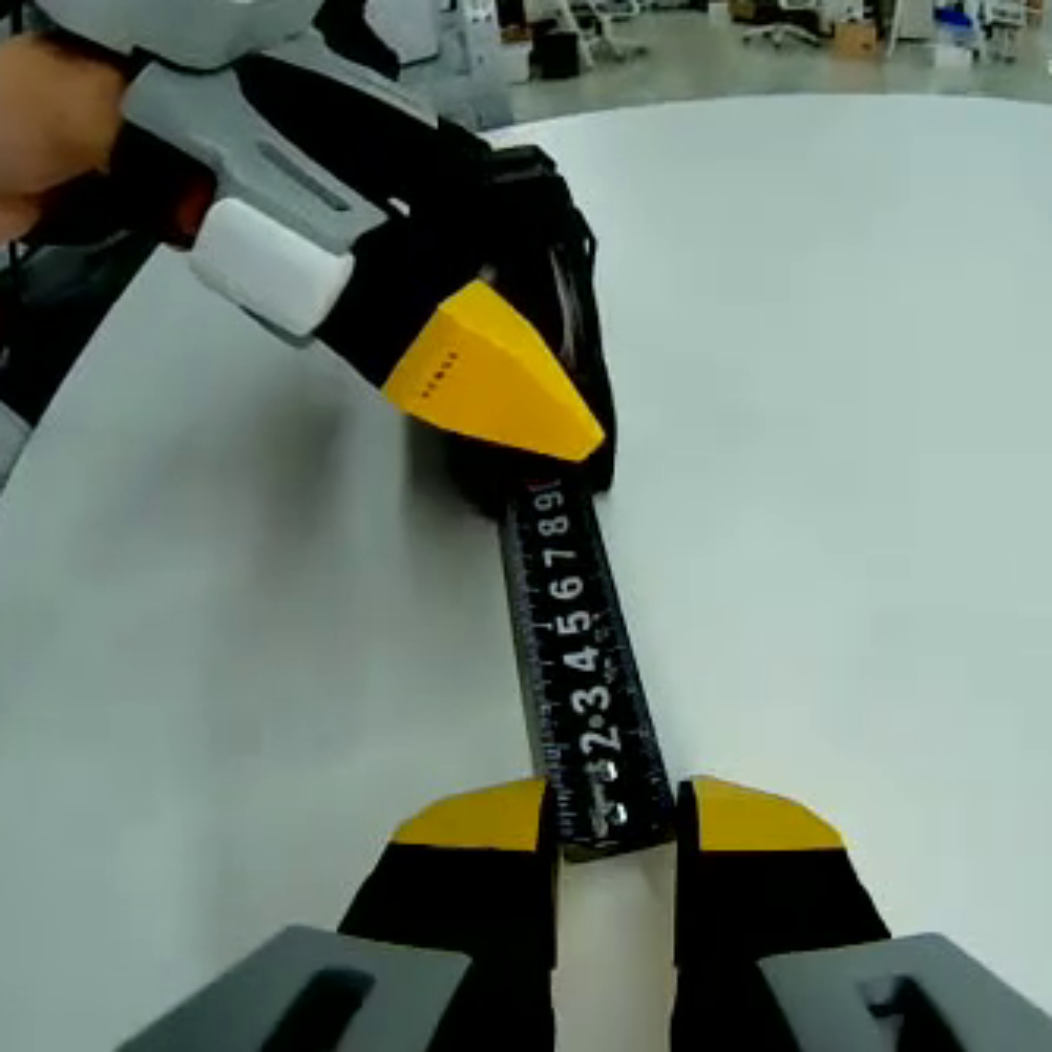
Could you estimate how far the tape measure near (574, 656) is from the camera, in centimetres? 12.7 centimetres
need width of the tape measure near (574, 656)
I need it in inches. 0.9 inches
